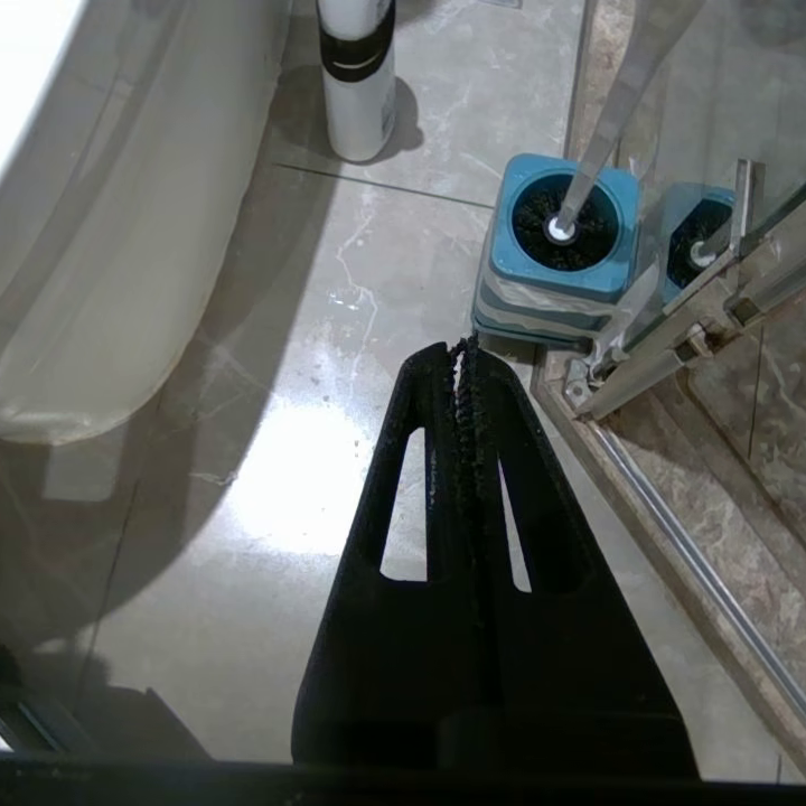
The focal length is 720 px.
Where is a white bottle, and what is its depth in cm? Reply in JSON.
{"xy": [347, 93], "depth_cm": 59.6}
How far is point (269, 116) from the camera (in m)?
0.712
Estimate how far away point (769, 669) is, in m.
0.564
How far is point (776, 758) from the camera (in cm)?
59.1
